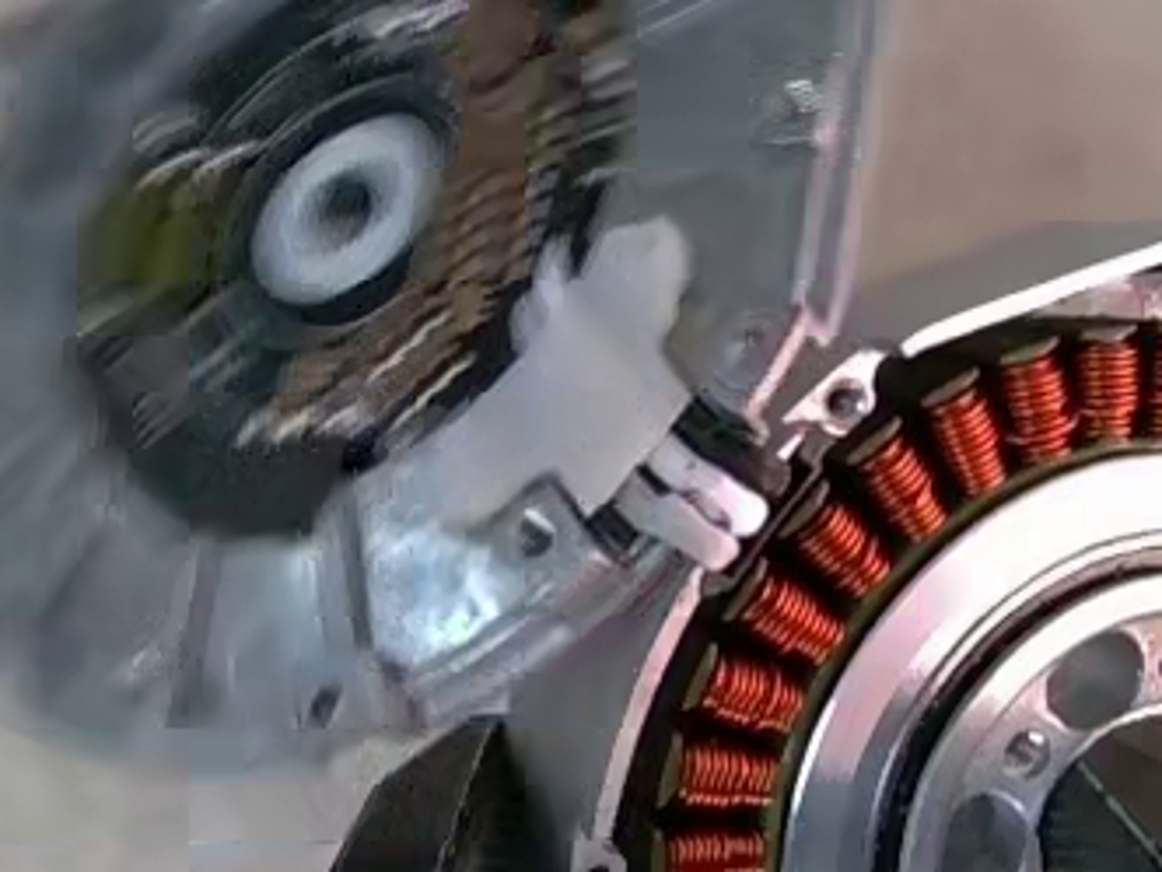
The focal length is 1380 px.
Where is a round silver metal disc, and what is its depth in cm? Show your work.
Location: (344, 211)
Edge pixels: (261, 285), (432, 136)
Size in pixels = sqrt((432 - 261)**2 + (285 - 136)**2) = 227 px
Actual size ~ 2.0 cm
Distance = focal length * actual size / size in pixels = 1380 * 2.0 / 227 = 12.2 cm
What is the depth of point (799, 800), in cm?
9.5
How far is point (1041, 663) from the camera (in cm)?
9.6
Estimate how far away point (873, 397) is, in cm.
9.0
